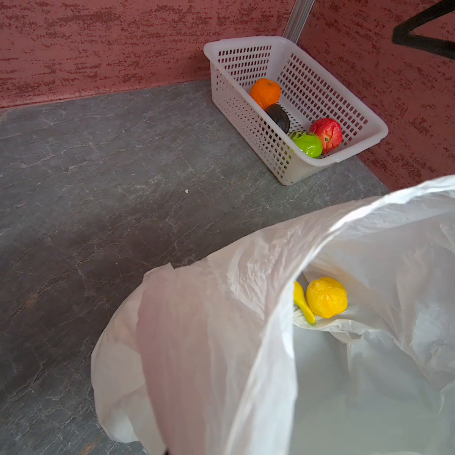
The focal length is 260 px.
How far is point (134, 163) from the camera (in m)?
0.468
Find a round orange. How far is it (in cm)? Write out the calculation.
Location: (265, 92)
Edge pixels: (255, 81), (276, 102)
Span in pixels = √((276 - 255)² + (102 - 81)²) = 30 px
True span ≈ 6.6 cm
Distance = focal length · true span / span in pixels = 260 · 6.6 / 30 = 57.2 cm
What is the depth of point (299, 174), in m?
0.466
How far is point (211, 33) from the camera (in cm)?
60.3
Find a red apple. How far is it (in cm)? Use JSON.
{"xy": [326, 127], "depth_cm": 54.2}
